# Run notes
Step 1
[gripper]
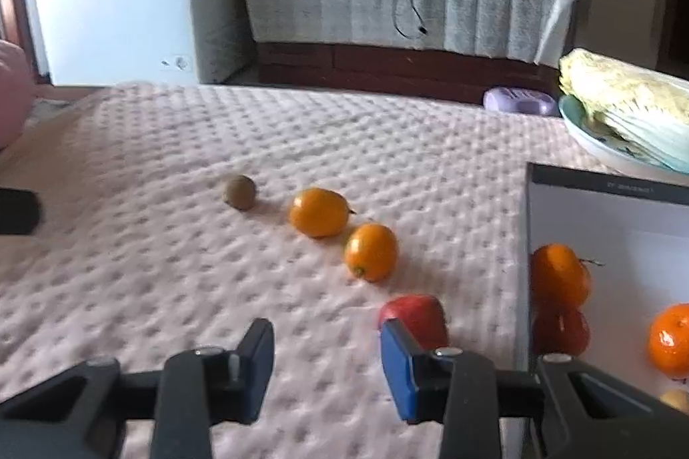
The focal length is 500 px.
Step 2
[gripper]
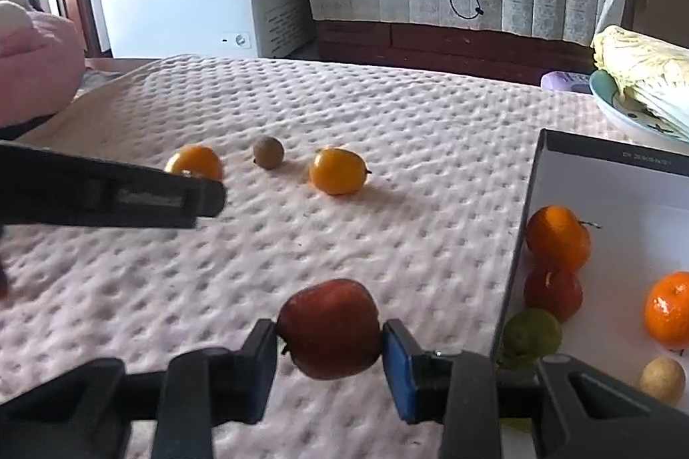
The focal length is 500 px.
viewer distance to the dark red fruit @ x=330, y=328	13.1 centimetres
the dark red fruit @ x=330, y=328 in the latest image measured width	2.8 centimetres
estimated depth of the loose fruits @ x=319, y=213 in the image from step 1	31.8 centimetres
